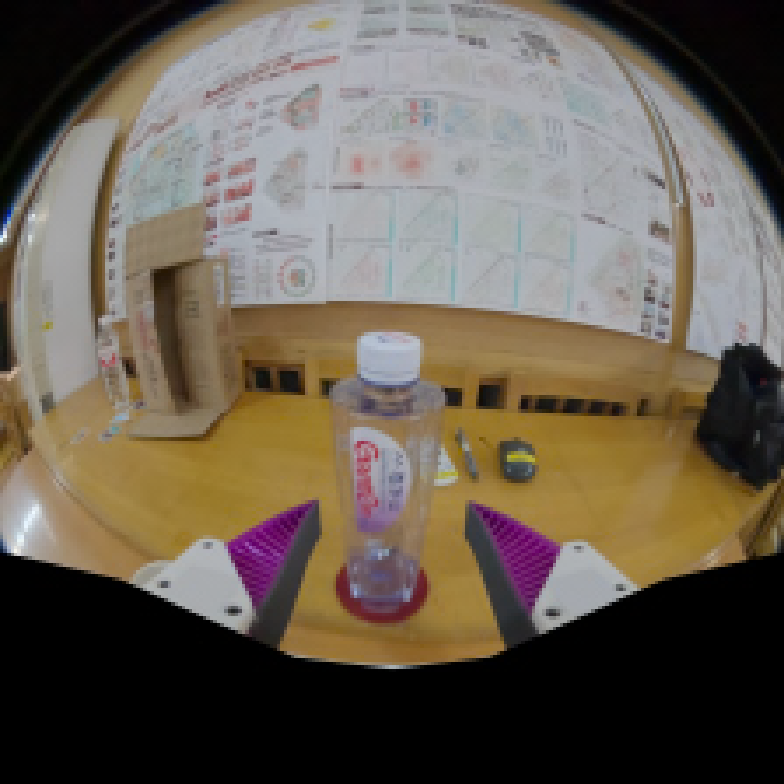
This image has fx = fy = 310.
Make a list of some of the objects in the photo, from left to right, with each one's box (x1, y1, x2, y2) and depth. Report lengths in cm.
- cardboard box: [126, 206, 242, 438]; 50.5 cm
- clear plastic bottle: [329, 332, 444, 612]; 14.0 cm
- red round coaster: [336, 567, 427, 623]; 23.7 cm

